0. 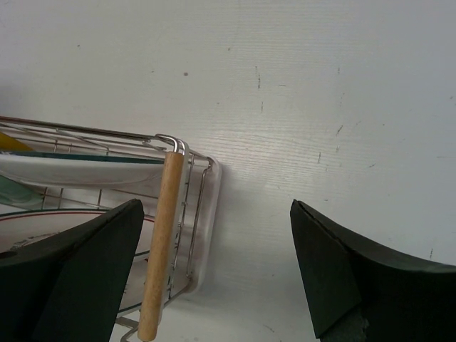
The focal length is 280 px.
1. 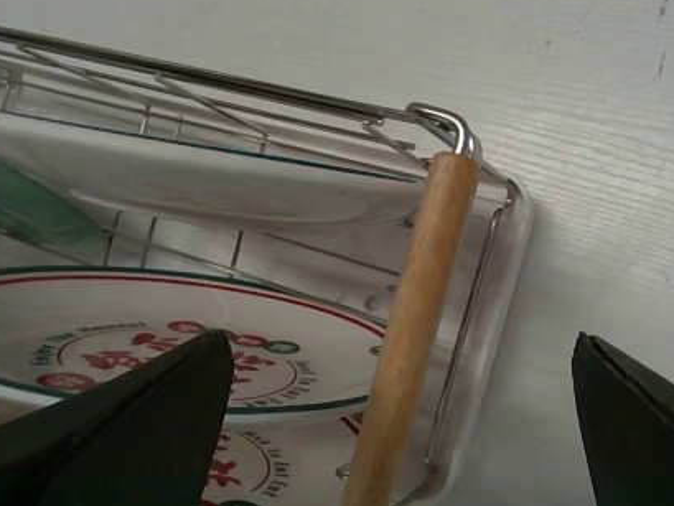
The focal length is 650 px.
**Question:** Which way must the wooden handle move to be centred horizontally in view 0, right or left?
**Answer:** right

